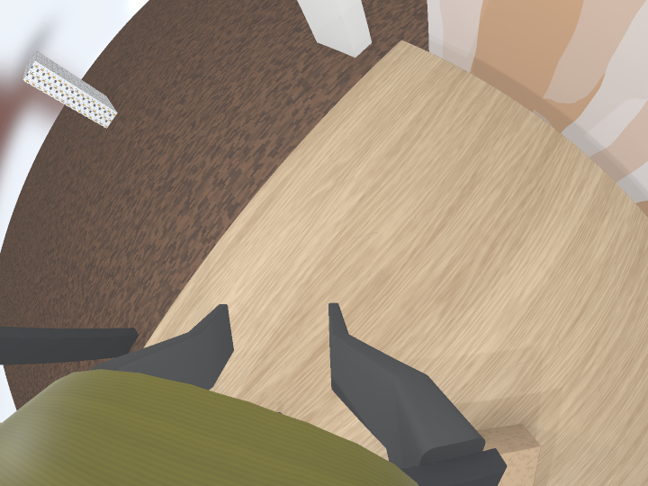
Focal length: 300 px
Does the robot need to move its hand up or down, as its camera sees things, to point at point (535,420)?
Judging by the wrist camera, the tool tip reaches alignment with point (535,420) by moving down.
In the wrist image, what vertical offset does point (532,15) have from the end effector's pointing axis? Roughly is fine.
The gripper-frame vertical offset from the gripper line to point (532,15) comes out to 0.27 m up.
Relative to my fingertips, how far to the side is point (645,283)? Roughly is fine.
The TCP must translate sideways to align with point (645,283), by 0.35 m to the right.
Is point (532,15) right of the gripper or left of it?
To bring the tool in line with point (532,15), nudge it right.
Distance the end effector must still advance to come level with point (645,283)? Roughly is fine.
The approach depth from the fingertips to point (645,283) is about 0.05 m.
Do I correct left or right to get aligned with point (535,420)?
To center on point (535,420), the arm must translate right.
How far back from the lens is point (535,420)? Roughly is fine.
Point (535,420) lies at roughly 0.20 m from the camera.
